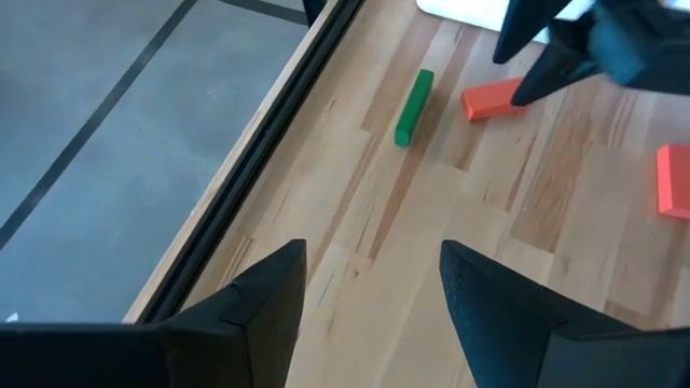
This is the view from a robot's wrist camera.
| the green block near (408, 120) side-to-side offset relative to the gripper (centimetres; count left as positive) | -4.6 |
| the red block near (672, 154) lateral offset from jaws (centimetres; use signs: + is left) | -26.7 |
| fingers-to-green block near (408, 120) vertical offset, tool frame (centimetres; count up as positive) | 1.1 |
